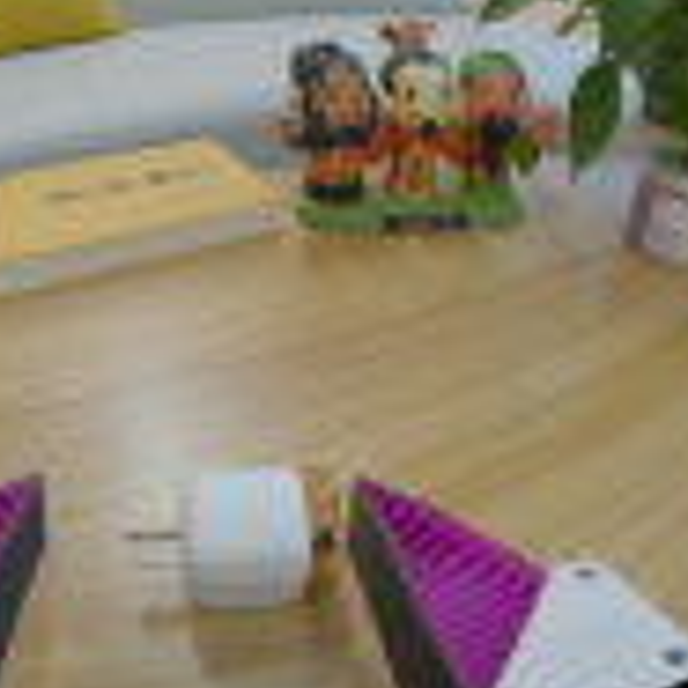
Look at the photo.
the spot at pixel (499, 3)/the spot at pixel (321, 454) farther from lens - the spot at pixel (499, 3)
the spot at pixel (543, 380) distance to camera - 13.3 inches
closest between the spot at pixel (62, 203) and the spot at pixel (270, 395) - the spot at pixel (270, 395)
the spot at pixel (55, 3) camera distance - 37.9 inches
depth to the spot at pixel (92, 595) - 8.6 inches
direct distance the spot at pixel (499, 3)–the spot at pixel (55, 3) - 34.8 inches
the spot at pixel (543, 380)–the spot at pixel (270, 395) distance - 5.7 inches
